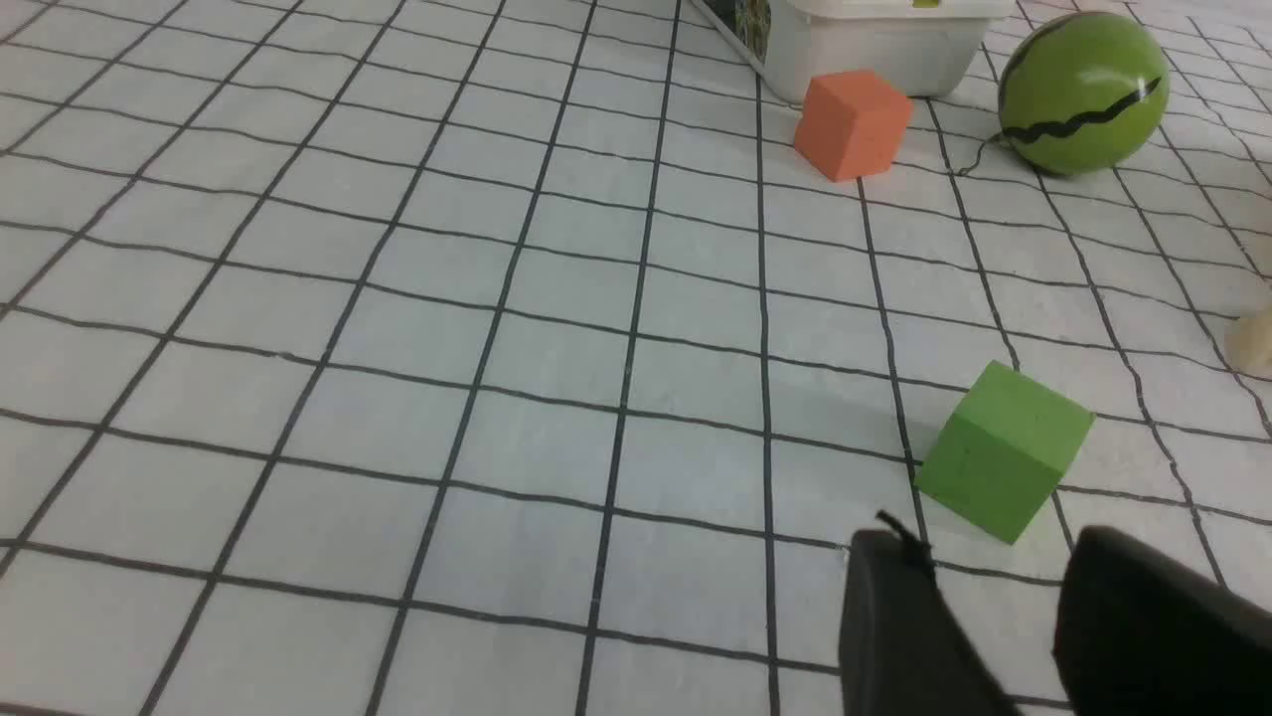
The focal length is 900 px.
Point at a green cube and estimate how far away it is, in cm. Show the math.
Location: (1005, 463)
Endpoints: (962, 517), (1044, 386)
Apparent span = √((1044 − 962)² + (517 − 386)²) = 155 px
Real span ≈ 4.7 cm
Distance from the camera = focal length × real span ÷ apparent span = 900 × 4.7 ÷ 155 = 27.3 cm
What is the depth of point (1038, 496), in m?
0.259
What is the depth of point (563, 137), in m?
0.401
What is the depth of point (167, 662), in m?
0.206
